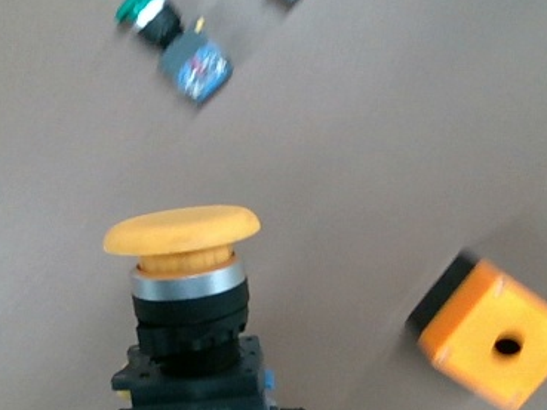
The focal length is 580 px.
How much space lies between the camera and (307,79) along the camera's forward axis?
1.330ft

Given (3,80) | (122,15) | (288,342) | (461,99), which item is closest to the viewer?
(122,15)

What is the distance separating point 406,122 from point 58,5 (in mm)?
252

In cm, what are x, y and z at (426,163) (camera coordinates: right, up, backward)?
(11.1, 3.0, -42.6)

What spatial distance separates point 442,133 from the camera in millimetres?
422

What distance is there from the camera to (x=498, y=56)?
1.355 feet

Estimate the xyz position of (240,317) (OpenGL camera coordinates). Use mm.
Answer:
(-8, -29, -145)

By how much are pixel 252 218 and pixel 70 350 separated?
1.119 feet

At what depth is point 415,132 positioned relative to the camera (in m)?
0.420

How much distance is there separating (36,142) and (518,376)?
37.5cm

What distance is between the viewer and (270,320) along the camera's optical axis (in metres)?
0.444

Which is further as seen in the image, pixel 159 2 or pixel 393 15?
pixel 393 15

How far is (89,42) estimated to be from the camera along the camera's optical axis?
1.269 ft

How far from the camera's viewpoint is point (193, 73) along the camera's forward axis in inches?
14.55

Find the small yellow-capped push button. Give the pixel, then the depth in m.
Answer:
(193,361), 0.138 m

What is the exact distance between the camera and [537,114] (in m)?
0.425

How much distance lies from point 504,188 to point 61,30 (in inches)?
13.23

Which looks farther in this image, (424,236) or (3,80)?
(424,236)
